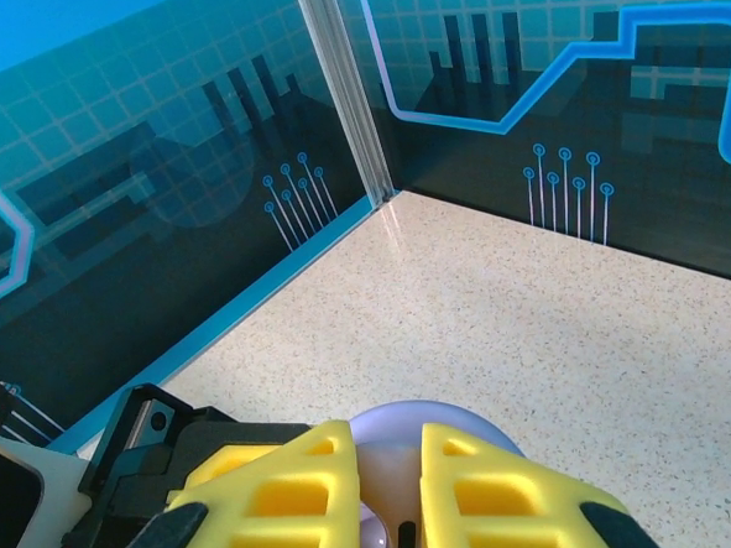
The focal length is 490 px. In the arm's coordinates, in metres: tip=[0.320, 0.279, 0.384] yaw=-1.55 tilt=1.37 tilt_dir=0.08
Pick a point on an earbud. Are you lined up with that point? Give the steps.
Earbud: at (390, 489)
Spot straight below the gripper: (391, 450)
Error right in the picture ≈ 0.000 m
Error up in the picture ≈ -0.008 m
Picture right, in the arm's axes = (cos(yaw), sin(yaw)) = (cos(-1.55), sin(-1.55)) = (0.021, -1.000)
Picture up, in the arm's axes = (-sin(yaw), cos(yaw)) = (1.000, 0.021)
Move = error right × picture right + error up × picture up = 0.000 × (0.021, -1.000) + (-0.008) × (1.000, 0.021) = (-0.008, 0.000) m
Goal = tip + move = (0.320, 0.279) + (-0.008, 0.000) = (0.312, 0.279) m
Length of the move = √((-0.008)² + 0.000²) = 0.008 m
Lined up (within 0.02 m)? 0.008 < 0.02, so yes
